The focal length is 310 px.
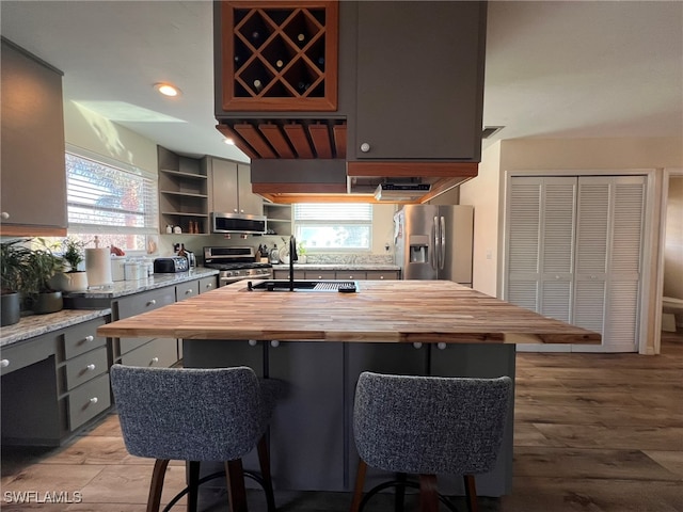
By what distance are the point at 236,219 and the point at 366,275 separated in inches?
75.6

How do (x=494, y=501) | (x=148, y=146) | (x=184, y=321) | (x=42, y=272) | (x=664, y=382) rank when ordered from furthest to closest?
(x=148, y=146) → (x=664, y=382) → (x=42, y=272) → (x=494, y=501) → (x=184, y=321)

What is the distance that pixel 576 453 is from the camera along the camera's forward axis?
1.88 meters

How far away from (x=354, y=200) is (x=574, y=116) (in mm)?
2042

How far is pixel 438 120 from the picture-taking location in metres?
1.52

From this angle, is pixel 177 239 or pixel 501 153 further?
pixel 177 239

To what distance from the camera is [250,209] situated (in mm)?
4441

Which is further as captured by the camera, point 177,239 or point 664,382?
point 177,239

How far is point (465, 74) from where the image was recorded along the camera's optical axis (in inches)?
58.5

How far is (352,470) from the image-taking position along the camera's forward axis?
1.49 m

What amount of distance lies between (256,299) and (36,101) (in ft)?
6.03

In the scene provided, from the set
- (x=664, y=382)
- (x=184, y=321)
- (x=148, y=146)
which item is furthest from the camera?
(x=148, y=146)

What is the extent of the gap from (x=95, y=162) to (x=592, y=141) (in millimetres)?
4943

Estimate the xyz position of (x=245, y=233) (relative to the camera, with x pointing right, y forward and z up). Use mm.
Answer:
(-1326, 4336, 319)

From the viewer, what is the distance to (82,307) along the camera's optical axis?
7.09 ft

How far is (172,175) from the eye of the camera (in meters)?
3.94

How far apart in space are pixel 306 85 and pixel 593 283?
12.0 feet

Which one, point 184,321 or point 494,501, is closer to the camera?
point 184,321

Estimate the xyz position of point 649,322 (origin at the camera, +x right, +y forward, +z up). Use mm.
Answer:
(3347, 3395, -725)

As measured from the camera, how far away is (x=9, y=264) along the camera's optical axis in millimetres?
1804

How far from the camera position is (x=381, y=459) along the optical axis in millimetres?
996

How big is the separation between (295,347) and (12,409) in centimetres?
189

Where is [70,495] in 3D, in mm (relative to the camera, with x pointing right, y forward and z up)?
(-1363, 1573, -1207)
